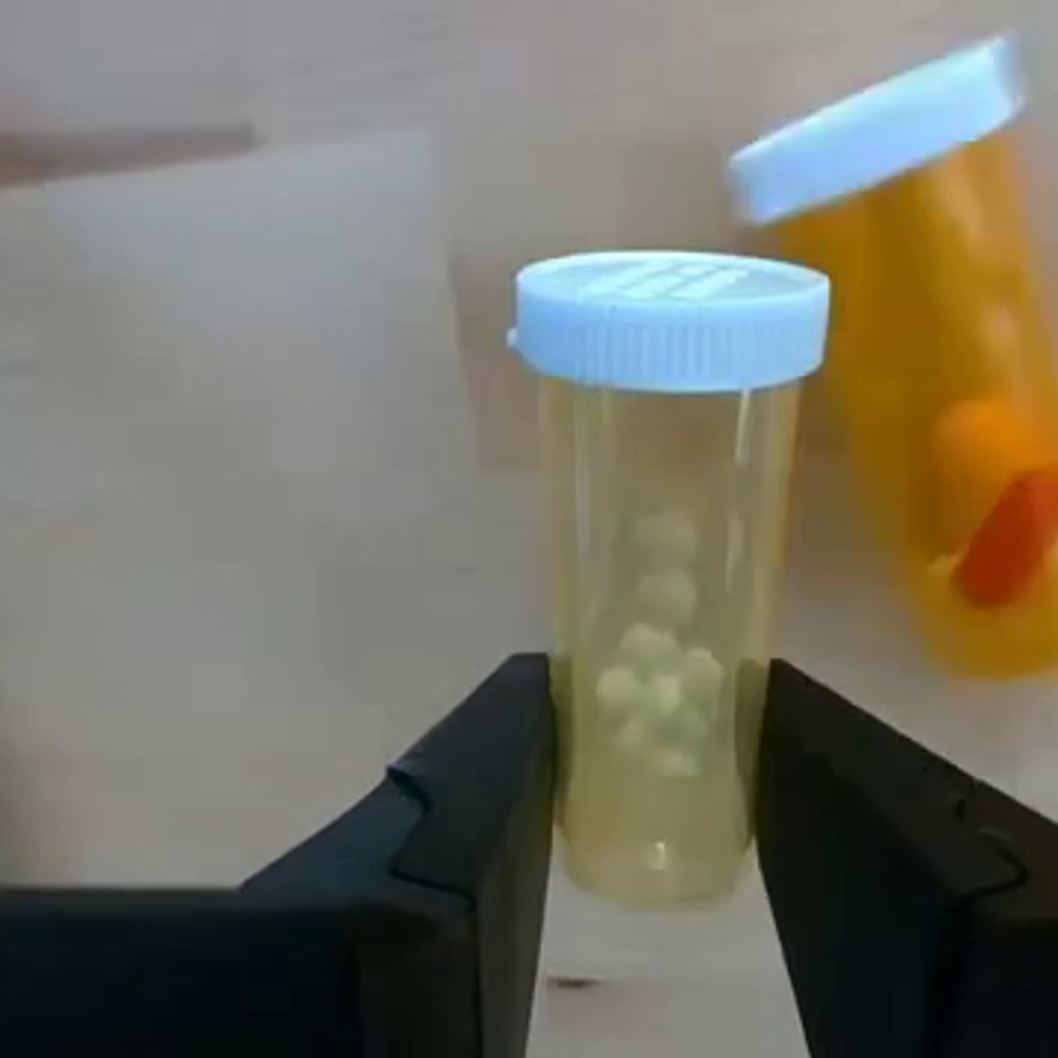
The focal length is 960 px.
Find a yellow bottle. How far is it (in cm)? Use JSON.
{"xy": [656, 574], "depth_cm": 8.8}
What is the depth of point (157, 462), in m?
0.153
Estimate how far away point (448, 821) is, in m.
0.067
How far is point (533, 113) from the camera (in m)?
0.121
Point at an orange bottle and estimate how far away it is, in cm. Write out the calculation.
Position in the image: (968, 398)
Opposite edges: (868, 90), (979, 673)
Span in the image = √((979 - 868)² + (673 - 90)²) = 593 px
Actual span ≈ 6.7 cm
Distance from the camera = focal length · actual span / span in the image = 960 · 6.7 / 593 = 10.8 cm
